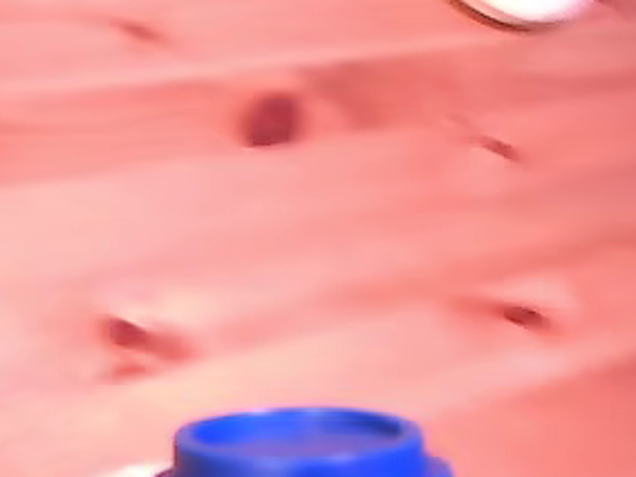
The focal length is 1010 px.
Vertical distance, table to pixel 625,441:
0in
